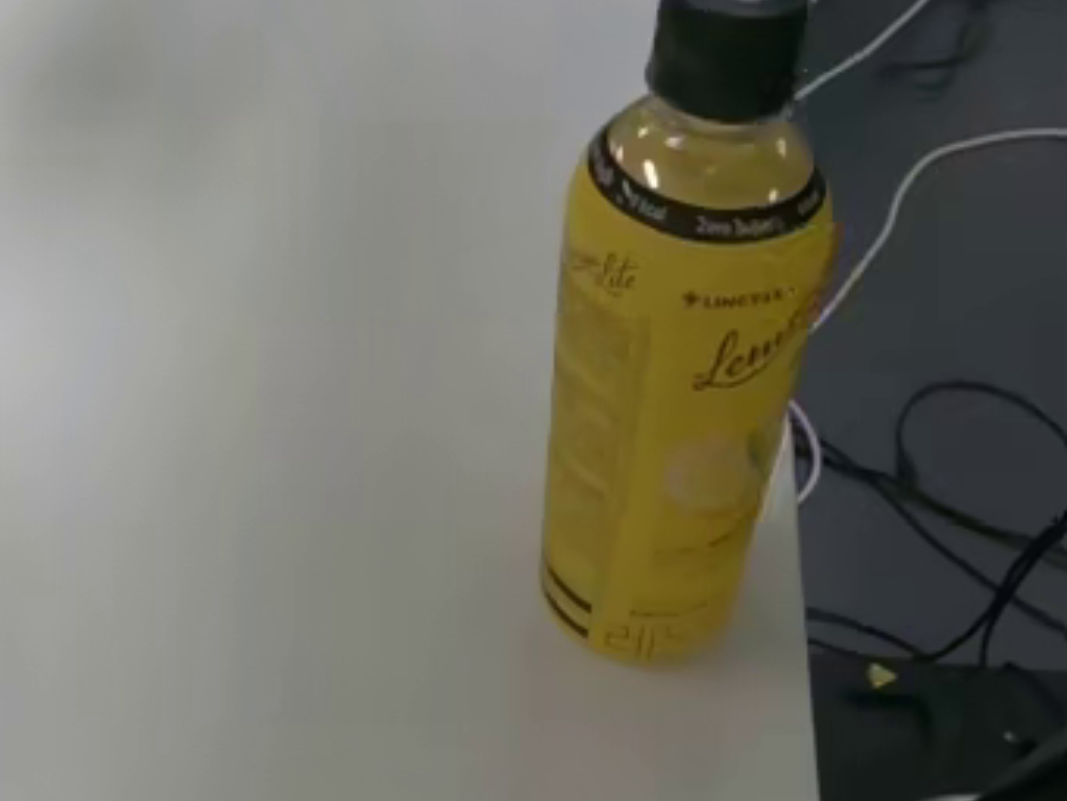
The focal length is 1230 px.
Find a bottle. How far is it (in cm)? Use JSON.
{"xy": [699, 255], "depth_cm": 26.4}
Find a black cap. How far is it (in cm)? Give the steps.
Location: (730, 39)
Endpoints: (659, 23), (801, 49)
Size in pixels = sqrt((801 - 659)^2 + (49 - 23)^2) = 144 px
Real size ≈ 2.9 cm
Distance = focal length * real size / size in pixels = 1230 * 2.9 / 144 = 24.8 cm
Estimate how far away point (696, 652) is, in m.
0.39
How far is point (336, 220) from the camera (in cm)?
51.4
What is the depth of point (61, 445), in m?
0.42
